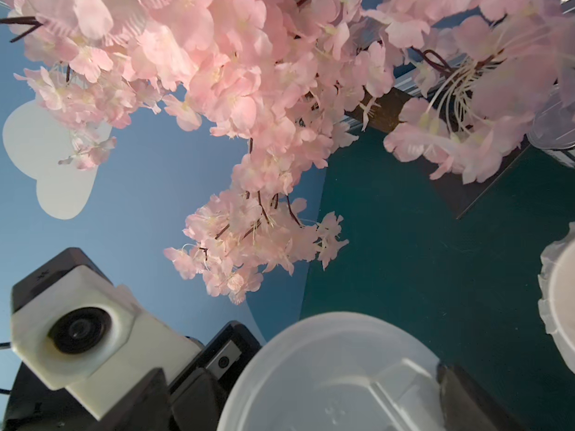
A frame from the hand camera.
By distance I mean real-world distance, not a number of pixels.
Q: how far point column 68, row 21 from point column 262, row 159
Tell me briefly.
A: roughly 6.9 inches
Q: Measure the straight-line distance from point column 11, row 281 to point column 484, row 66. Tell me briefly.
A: 30.5 inches or so.
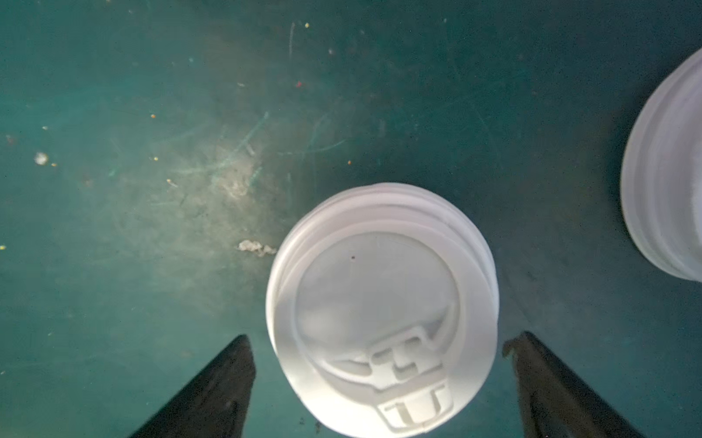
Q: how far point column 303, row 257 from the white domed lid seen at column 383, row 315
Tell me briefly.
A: roughly 1.3 inches
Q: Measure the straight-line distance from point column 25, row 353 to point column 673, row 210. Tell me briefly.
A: 10.3 inches or so.
